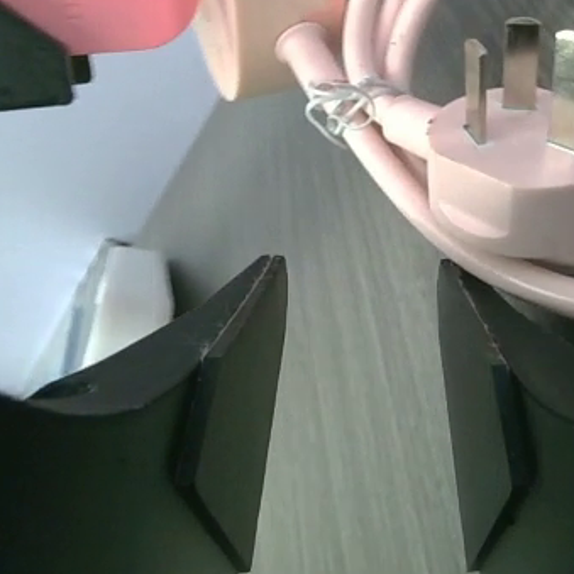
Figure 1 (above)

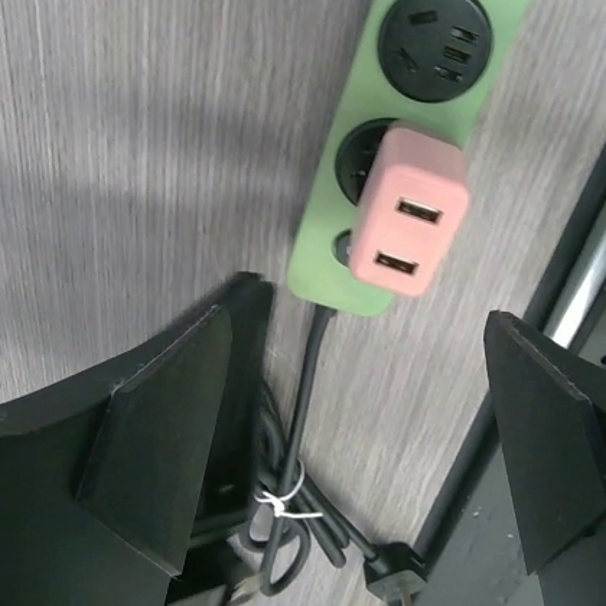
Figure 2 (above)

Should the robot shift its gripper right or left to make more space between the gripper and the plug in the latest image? Left
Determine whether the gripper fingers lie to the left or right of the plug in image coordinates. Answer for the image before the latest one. Left
